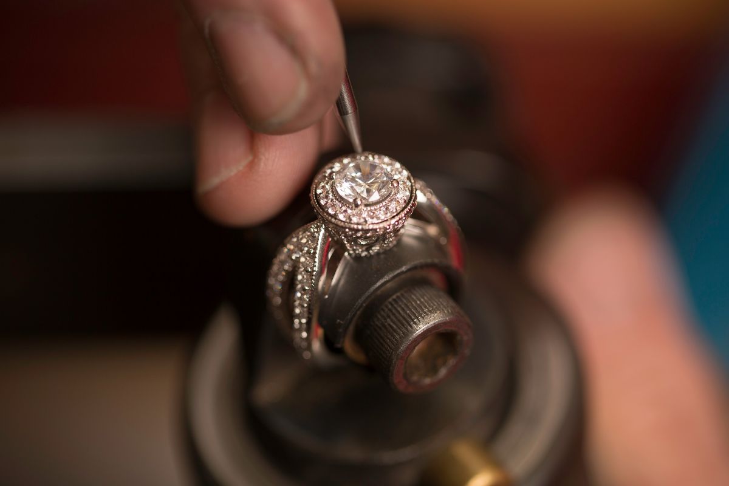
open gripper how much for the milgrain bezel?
0.4 in

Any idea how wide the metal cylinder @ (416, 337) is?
0.4 in

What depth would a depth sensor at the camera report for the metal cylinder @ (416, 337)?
3.9 in

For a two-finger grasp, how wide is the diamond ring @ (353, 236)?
0.8 in

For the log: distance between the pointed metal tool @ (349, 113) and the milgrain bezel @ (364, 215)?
0.6 in

